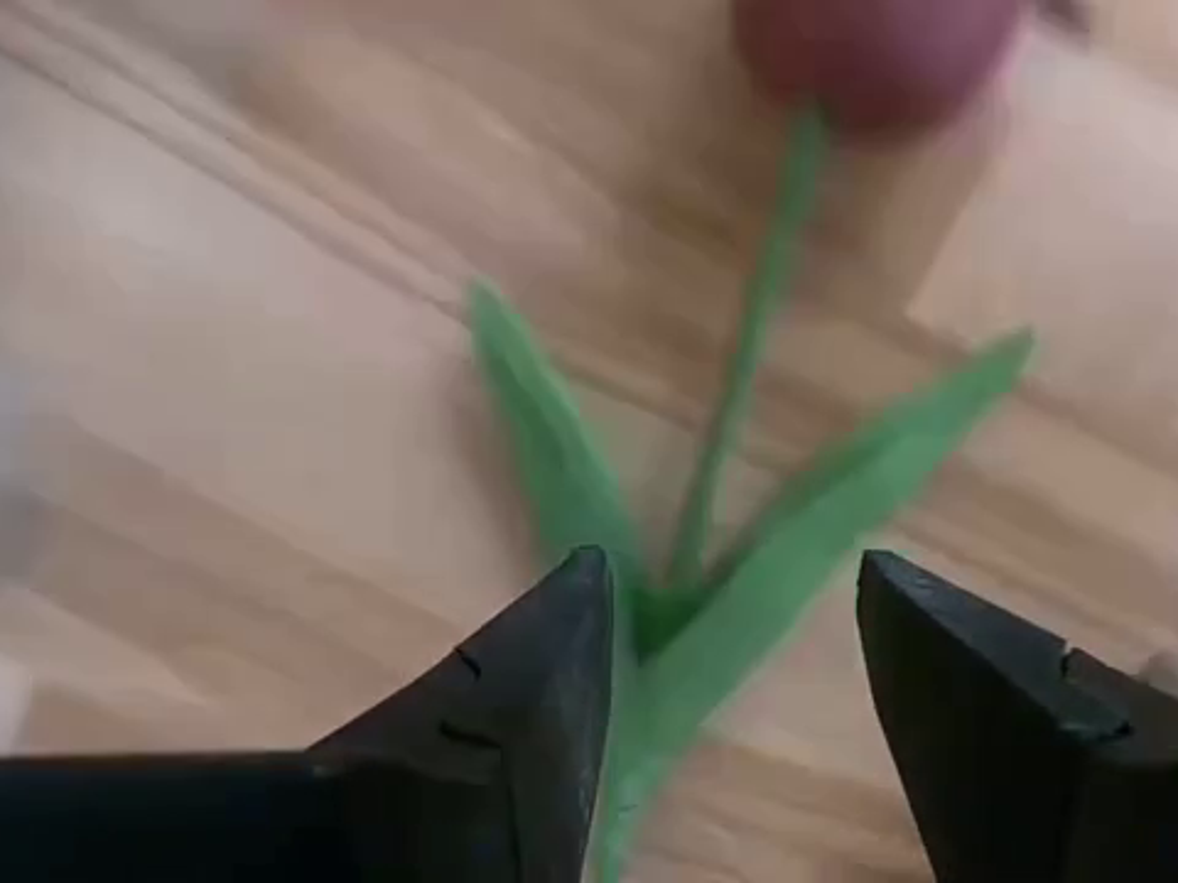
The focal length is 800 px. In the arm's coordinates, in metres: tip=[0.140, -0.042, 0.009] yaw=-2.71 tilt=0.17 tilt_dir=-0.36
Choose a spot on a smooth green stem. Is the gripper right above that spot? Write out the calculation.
Smooth green stem: pixel (683, 599)
Where the gripper would land: (757, 517)
Error right in the image ≈ -0.012 m
Error up in the image ≈ -0.016 m
Image right, in the arm's axes = (cos(yaw), sin(yaw)) = (cos(-2.71), sin(-2.71)) = (-0.908, -0.418)
Image up, in the arm's axes = (-sin(yaw), cos(yaw)) = (0.418, -0.908)
Move = error right × image right + error up × image up = -0.012 × (-0.908, -0.418) + (-0.016) × (0.418, -0.908) = (0.004, 0.020) m
Target = tip + move = (0.140, -0.042) + (0.004, 0.020) = (0.144, -0.022) m
Length of the move = √(0.004² + 0.020²) = 0.02040 m
Lined up (within 0.02 m)? 0.02040 ≥ 0.02, so no
